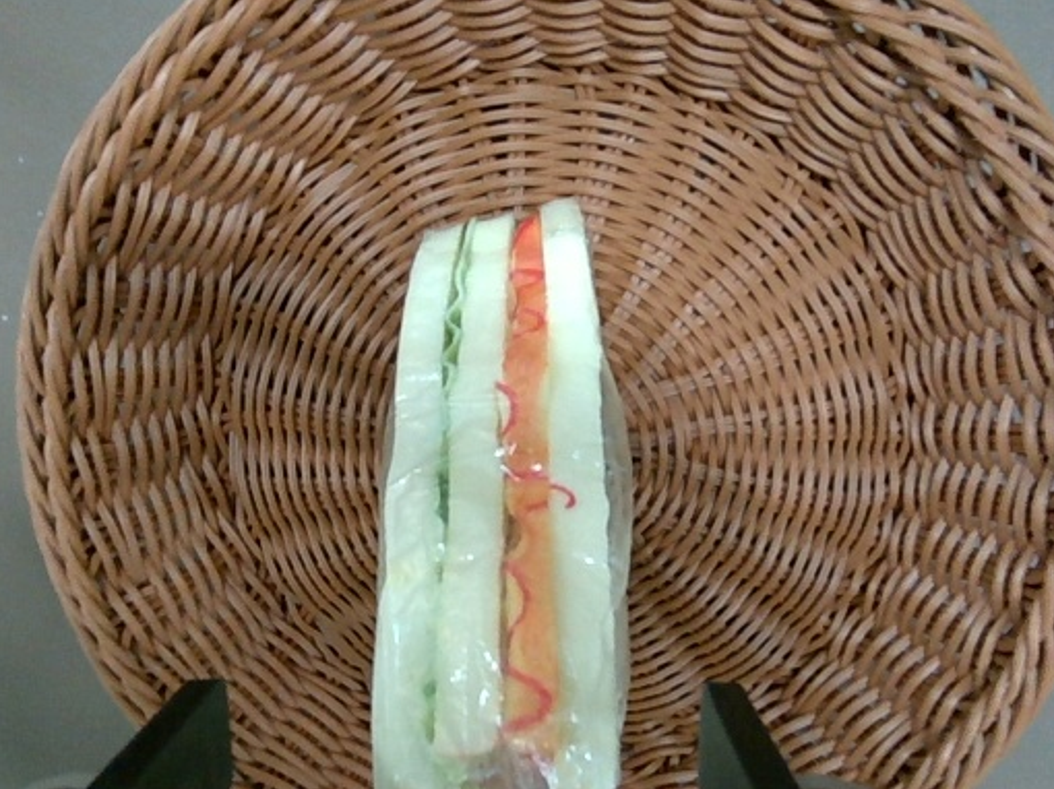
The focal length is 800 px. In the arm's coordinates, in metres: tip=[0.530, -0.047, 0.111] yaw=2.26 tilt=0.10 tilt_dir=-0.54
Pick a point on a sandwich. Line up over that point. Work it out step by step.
Sandwich: at (503, 552)
Where the gripper would land: (471, 694)
Error right in the picture ~ 0.006 m
Error up in the picture ~ 0.028 m
Picture right, in the arm's axes = (cos(yaw), sin(yaw)) = (cos(2.26), sin(2.26)) = (-0.636, 0.772)
Picture up, in the arm's axes = (-sin(yaw), cos(yaw)) = (-0.772, -0.636)
Move = error right * picture right + error up * picture up = 0.006 * (-0.636, 0.772) + 0.028 * (-0.772, -0.636) = (-0.025, -0.013) m
Goal = tip + move = (0.530, -0.047) + (-0.025, -0.013) = (0.505, -0.060) m
Distance to move = sqrt((-0.025)**2 + (-0.013)**2) = 0.028 m
Lined up already (within 0.02 m)? 0.028 >= 0.02, so no
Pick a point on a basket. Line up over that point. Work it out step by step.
Basket: at (856, 385)
Where the gripper would land: (471, 694)
Error right in the picture ~ 0.102 m
Error up in the picture ~ 0.051 m
Picture right, in the arm's axes = (cos(yaw), sin(yaw)) = (cos(2.26), sin(2.26)) = (-0.636, 0.772)
Picture up, in the arm's axes = (-sin(yaw), cos(yaw)) = (-0.772, -0.636)
Move = error right * picture right + error up * picture up = 0.102 * (-0.636, 0.772) + 0.051 * (-0.772, -0.636) = (-0.104, 0.046) m
Goal = tip + move = (0.530, -0.047) + (-0.104, 0.046) = (0.426, -0.001) m
Distance to move = sqrt((-0.104)**2 + 0.046**2) = 0.114 m
Lined up already (within 0.02 m)? 0.114 >= 0.02, so no
